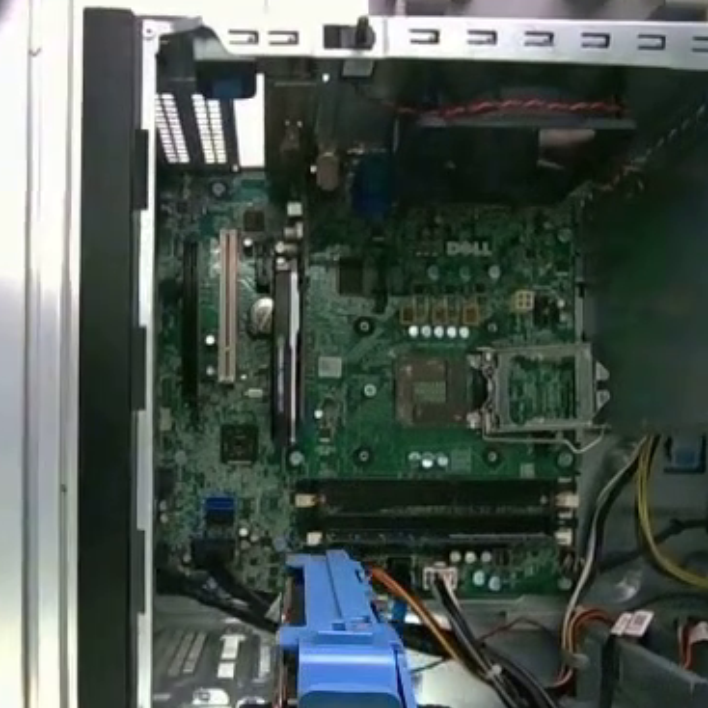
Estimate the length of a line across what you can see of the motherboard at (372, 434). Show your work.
Real span ~ 19.8 cm
Endpoints: (369, 561), (379, 218)
Span in pixels = sqrt((379 - 369)**2 + (561 - 218)**2) = 343 px
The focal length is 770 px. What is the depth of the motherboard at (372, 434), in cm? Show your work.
Depth = focal length * real span / span in pixels = 770 * 19.8 / 343 = 44.4 cm
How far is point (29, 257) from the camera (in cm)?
46.1
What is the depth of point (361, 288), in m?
0.443
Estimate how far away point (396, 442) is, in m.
0.443
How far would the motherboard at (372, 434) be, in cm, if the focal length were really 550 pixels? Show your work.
Depth = focal length * real span / span in pixels = 550 * 19.8 / 343 = 31.7 cm
